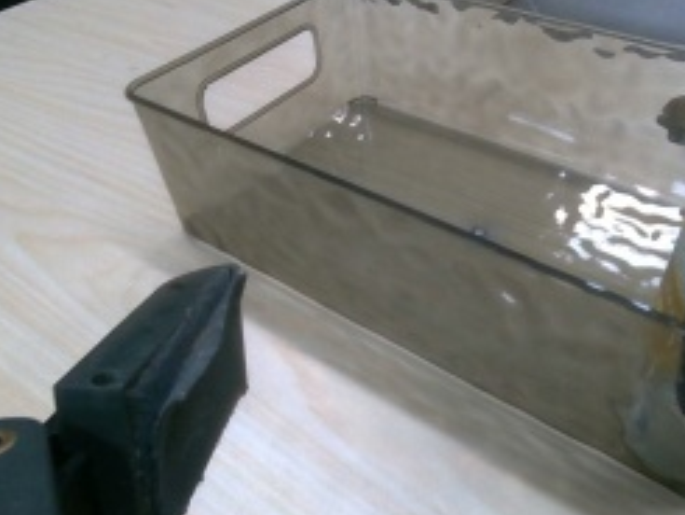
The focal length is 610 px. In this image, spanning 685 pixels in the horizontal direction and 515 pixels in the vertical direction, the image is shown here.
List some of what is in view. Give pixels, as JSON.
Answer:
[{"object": "bin", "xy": [401, 202]}]

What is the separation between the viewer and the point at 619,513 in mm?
188

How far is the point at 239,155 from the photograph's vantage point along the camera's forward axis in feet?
0.746

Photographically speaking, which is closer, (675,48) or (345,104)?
(675,48)

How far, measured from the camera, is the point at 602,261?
265 millimetres

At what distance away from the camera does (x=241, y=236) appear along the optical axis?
0.270 m

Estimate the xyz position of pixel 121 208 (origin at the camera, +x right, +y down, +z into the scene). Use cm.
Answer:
(-11.3, -2.5, 32.8)

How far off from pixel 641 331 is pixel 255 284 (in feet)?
0.564

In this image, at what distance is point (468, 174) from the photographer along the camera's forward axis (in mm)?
319

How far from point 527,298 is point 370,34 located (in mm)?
226

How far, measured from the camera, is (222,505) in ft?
0.681

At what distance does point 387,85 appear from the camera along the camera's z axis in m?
0.364

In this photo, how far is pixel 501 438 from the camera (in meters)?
0.211

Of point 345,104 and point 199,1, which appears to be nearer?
point 345,104

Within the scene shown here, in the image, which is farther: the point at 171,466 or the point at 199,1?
the point at 199,1

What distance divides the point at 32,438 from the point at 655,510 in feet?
0.627

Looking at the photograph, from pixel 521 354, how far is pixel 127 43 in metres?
0.403

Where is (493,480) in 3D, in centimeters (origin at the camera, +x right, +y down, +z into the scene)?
(5.1, 7.5, 20.1)
